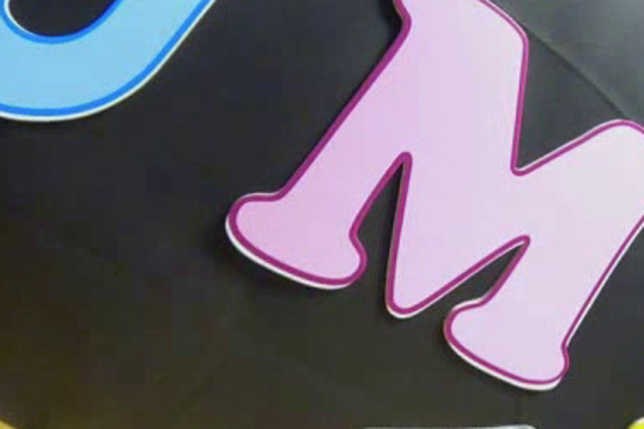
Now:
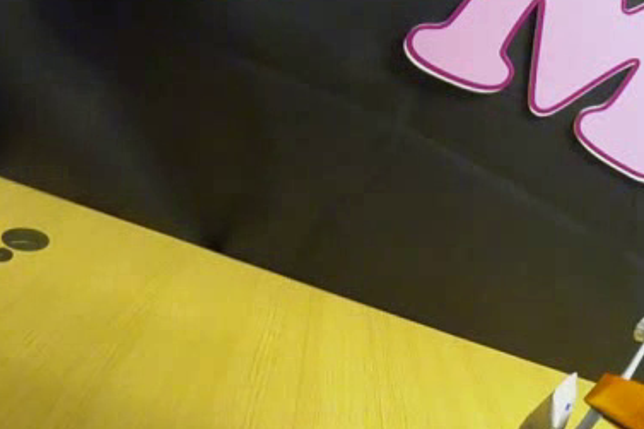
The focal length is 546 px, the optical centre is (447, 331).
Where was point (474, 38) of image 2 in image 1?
[316, 214]
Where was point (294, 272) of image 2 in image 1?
out of view
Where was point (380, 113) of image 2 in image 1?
[203, 308]
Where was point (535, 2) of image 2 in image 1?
[399, 162]
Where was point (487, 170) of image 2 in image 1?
[336, 381]
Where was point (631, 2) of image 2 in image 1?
[523, 158]
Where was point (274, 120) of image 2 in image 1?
[83, 300]
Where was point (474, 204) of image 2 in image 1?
[318, 413]
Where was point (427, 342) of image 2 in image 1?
out of view
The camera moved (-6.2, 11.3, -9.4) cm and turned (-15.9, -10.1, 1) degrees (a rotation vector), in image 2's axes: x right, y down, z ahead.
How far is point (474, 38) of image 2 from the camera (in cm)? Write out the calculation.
In image 1: (316, 214)
Lens distortion: too large to triangulate
Estimated depth ≈ 48.5 cm
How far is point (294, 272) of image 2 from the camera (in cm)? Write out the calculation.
In image 1: out of view, so can't triangulate
Estimated depth ≈ 65.6 cm
